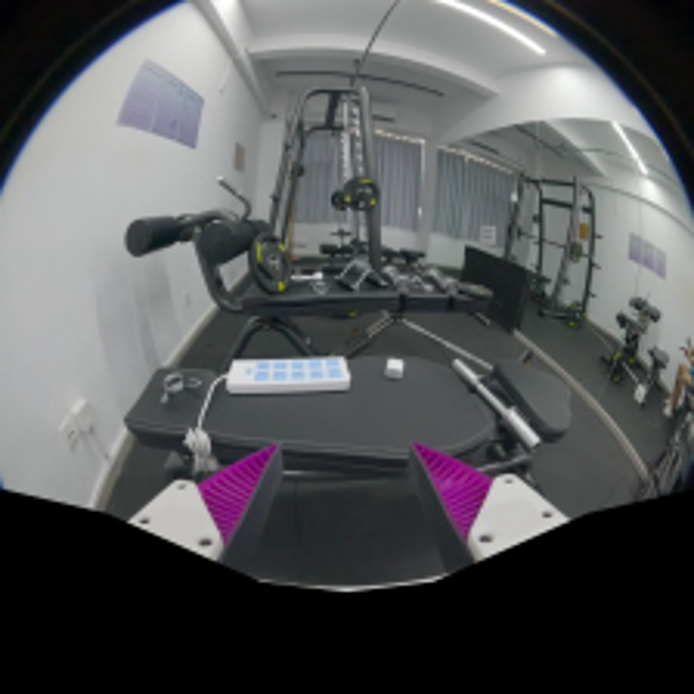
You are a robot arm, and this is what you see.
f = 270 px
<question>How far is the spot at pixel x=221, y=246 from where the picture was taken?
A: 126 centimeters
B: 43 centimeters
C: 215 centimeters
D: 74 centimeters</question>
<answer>D</answer>
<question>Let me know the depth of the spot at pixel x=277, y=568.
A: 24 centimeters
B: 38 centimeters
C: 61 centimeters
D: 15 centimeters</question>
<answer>C</answer>
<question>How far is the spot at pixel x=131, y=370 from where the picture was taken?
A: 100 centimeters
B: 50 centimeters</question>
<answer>A</answer>
